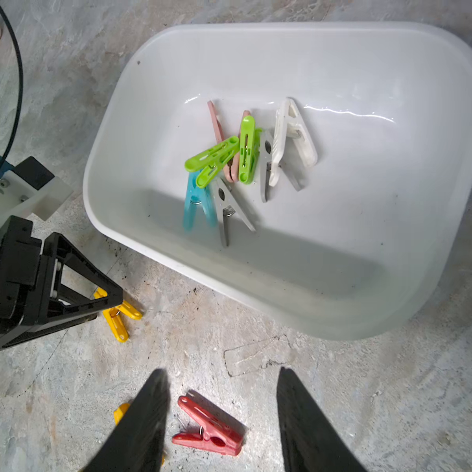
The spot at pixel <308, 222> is 0mm above the table.
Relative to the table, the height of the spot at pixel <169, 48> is 53mm.
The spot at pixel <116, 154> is 46mm above the table.
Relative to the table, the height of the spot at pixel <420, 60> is 56mm.
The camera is 214mm above the table.
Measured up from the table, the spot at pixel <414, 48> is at 60mm.
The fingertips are 117mm off the table.
